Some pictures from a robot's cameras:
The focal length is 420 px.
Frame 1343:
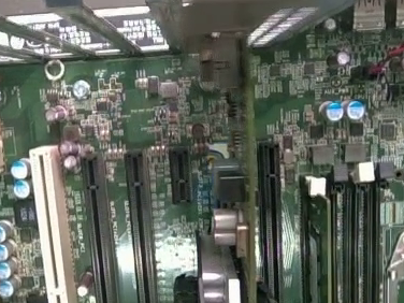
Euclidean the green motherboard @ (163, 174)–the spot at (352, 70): 9.9 centimetres
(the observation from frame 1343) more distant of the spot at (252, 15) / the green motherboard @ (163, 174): The green motherboard @ (163, 174)
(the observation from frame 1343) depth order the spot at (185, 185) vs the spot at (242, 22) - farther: The spot at (185, 185)
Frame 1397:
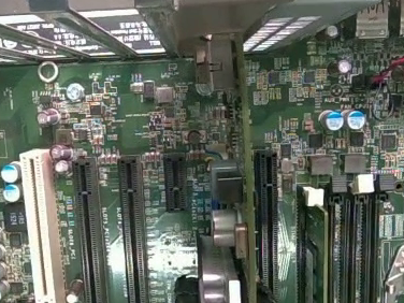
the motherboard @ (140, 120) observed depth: 19.0 centimetres
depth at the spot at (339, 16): 9.7 centimetres
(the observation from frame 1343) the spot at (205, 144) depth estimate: 19.8 centimetres
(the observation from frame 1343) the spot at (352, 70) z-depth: 19.4 centimetres
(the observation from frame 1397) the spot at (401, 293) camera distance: 20.2 centimetres
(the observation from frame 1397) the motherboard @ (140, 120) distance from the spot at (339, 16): 11.2 centimetres
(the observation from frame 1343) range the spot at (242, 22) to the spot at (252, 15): 0.9 centimetres
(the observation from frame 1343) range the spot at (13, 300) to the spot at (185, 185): 10.4 centimetres
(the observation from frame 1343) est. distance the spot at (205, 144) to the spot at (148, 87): 3.7 centimetres
